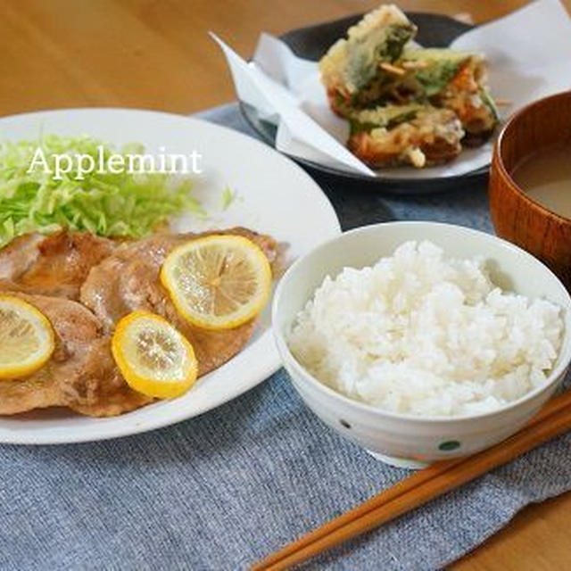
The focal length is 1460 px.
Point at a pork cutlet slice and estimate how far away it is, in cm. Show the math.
Pixel: (150, 295)
Edge pixels: (91, 270), (253, 324)
Size in the image = √((253 - 91)² + (324 - 270)²) = 171 px
Real size ≈ 7.4 cm
Depth = focal length · real size / size in the image = 1460 · 7.4 / 171 = 63.2 cm
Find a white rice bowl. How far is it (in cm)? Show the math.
Pixel: (426, 335)
Edge pixels: (293, 325), (560, 343)
Size in the image = √((560 - 293)² + (343 - 325)²) = 268 px
Real size ≈ 10.3 cm
Depth = focal length · real size / size in the image = 1460 · 10.3 / 268 = 56.1 cm
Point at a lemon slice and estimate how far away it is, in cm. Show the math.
Pixel: (218, 280)
Edge pixels: (161, 278), (270, 283)
Size in the image = √((270 - 161)² + (283 - 278)²) = 109 px
Real size ≈ 4.8 cm
Depth = focal length · real size / size in the image = 1460 · 4.8 / 109 = 64.3 cm
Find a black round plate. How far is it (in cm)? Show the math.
Pixel: (315, 52)
Edge pixels: (315, 27), (434, 191)
Size in the image = √((434 - 315)² + (191 - 27)²) = 203 px
Real size ≈ 11.5 cm
Depth = focal length · real size / size in the image = 1460 · 11.5 / 203 = 82.7 cm
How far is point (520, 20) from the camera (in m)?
0.833
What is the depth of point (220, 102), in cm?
83.8
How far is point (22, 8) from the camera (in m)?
0.958
